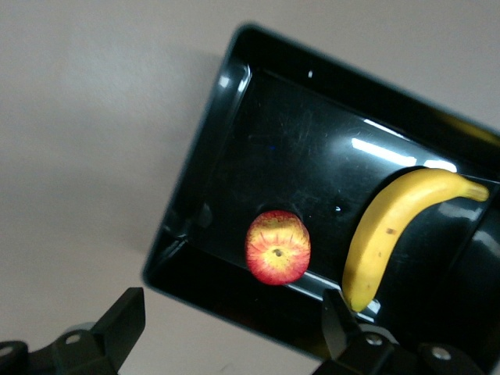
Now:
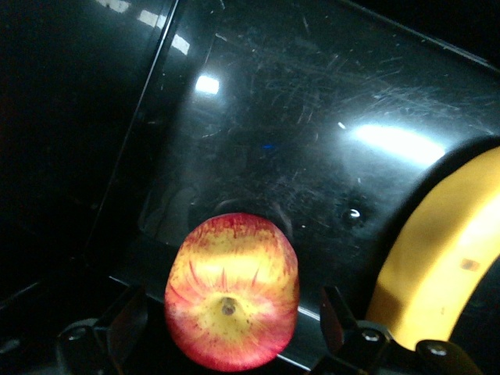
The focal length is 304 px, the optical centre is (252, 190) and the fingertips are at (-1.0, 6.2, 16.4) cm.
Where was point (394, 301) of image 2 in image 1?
[357, 252]
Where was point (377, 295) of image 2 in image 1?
[350, 251]
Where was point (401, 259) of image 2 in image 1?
[361, 231]
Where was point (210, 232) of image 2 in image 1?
[265, 219]
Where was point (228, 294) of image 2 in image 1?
[279, 246]
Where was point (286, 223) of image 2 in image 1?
[299, 215]
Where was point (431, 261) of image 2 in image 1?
[373, 230]
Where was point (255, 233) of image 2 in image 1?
[288, 219]
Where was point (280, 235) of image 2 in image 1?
[299, 220]
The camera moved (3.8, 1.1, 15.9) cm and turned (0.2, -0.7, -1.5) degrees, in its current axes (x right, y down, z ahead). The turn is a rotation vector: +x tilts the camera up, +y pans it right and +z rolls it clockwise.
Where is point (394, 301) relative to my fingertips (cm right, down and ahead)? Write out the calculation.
In image 1: (357, 252)
Lens distortion: small
Without the rotation = (357, 252) rotated by (-0.2, 0.7, 1.5) degrees = (360, 256)
Disparity in y = 256 − 301 = -45 px
Pixels from centre = 256 − 190 = 66 px
Depth = (focal length × move down − pixels from centre × move ahead) / disparity = (304 × 1.1 − 66 × 15.9) / (-45) = (334.4 − 1049.4) / (-45) = -715 / (-45) = 15.9 cm
Right of the camera = (x − centre x) × depth / focal length = (394 − 252) × 15.9 / 304 = 7.4 cm
Down from the camera = (y − centre y) × depth / focal length = (301 − 190) × 15.9 / 304 = 5.8 cm
From the fingertips = (right, down, depth) − fingertips = (7.4, 5.8, 15.9) − (-1.0, 6.2, 16.4) = (8.4, -0.4, -0.5) cm
Between the fingers? no
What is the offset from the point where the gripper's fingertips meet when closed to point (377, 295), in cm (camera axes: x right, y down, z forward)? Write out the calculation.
In image 1: (350, 251)
Lens distortion: small
Without the rotation = (350, 251) rotated by (-0.2, 0.7, 1.5) degrees = (353, 255)
Disparity in y = 255 − 295 = -40 px
Pixels from centre = 255 − 190 = 65 px
Depth = (focal length × move down − pixels from centre × move ahead) / disparity = (304 × 1.1 − 65 × 15.9) / (-40) = (334.4 − 1033.5) / (-40) = -699.1 / (-40) = 17.5 cm
Right of the camera = (x − centre x) × depth / focal length = (377 − 252) × 17.5 / 304 = 7.2 cm
Down from the camera = (y − centre y) × depth / focal length = (295 − 190) × 17.5 / 304 = 6.0 cm
From the fingertips = (right, down, depth) − fingertips = (7.2, 6.0, 17.5) − (-1.0, 6.2, 16.4) = (8.2, -0.2, 1.1) cm
Between the fingers? no
